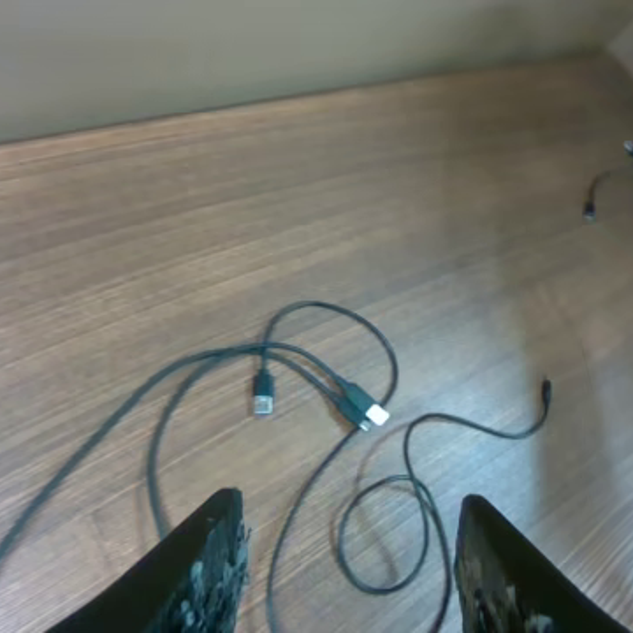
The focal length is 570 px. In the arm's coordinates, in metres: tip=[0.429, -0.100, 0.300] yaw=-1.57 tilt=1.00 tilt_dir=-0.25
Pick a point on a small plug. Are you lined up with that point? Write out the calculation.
Small plug: pixel (264, 380)
Going straight down, the gripper lands at: (171, 593)
Offset right in the image ≈ 0.045 m
Offset up in the image ≈ 0.148 m
Image right, in the arm's axes = (cos(yaw), sin(yaw)) = (cos(-1.57), sin(-1.57)) = (0.001, -1.000)
Image up, in the arm's axes = (-sin(yaw), cos(yaw)) = (1.000, 0.001)
Move = offset right · image right + offset up · image up = 0.045 · (0.001, -1.000) + 0.148 · (1.000, 0.001) = (0.148, -0.045) m
New position = tip + move = (0.429, -0.100) + (0.148, -0.045) = (0.577, -0.145) m
Length of the move = √(0.148² + (-0.045)²) = 0.155 m
Lined up (within 0.02 m)? 0.155 ≥ 0.02, so no
